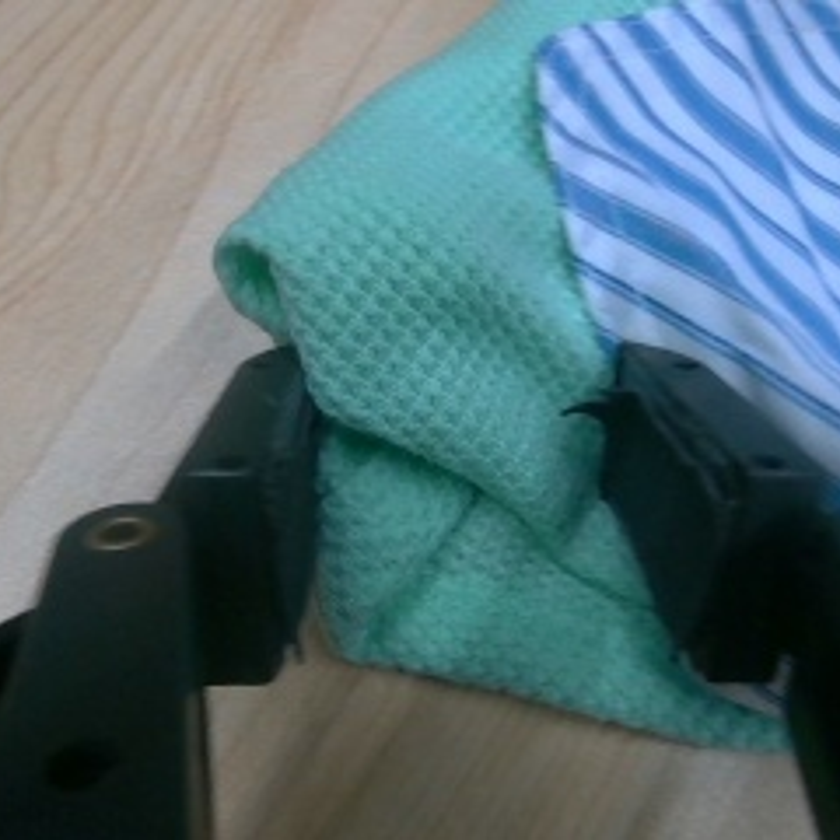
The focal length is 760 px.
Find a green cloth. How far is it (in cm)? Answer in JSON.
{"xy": [393, 257], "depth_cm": 9.0}
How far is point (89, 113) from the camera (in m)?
0.130
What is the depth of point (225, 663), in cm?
7.4
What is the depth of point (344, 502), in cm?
9.0
